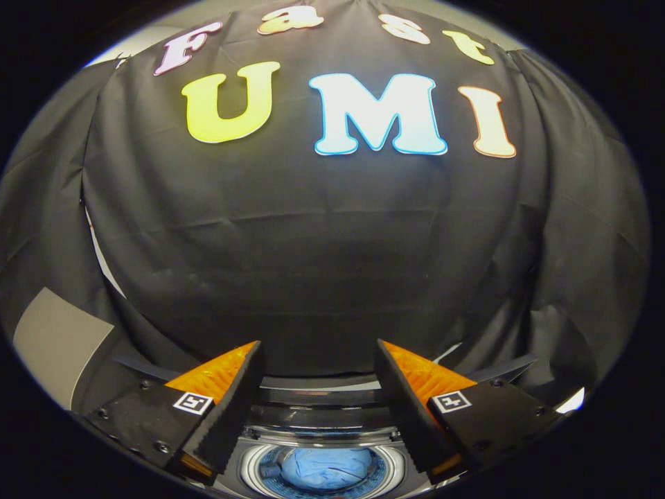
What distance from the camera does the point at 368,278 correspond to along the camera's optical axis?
0.70m

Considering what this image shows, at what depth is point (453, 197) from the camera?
1.889ft

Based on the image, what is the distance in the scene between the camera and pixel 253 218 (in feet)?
2.07

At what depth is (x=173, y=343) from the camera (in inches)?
30.86

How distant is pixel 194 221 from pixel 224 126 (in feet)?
1.16

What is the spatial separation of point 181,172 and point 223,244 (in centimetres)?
31.0

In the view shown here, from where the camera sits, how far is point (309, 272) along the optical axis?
696 millimetres

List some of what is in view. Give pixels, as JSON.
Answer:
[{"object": "washing machine", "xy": [324, 433]}, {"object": "grey flat panel", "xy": [57, 339]}, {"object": "clothes", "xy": [327, 468]}, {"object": "lid", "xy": [317, 396]}]

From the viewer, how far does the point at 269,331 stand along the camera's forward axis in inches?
31.59

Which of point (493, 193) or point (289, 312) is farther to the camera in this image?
point (289, 312)

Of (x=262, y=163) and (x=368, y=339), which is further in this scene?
(x=368, y=339)

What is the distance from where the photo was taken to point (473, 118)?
0.46 meters

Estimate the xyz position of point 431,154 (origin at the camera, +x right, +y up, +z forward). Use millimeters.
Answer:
(269, 299, 525)

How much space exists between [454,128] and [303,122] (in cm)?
42.0

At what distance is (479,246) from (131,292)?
1317 millimetres

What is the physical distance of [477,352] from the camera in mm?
777

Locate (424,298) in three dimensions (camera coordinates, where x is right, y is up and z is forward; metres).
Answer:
(0.322, -0.192, 0.730)
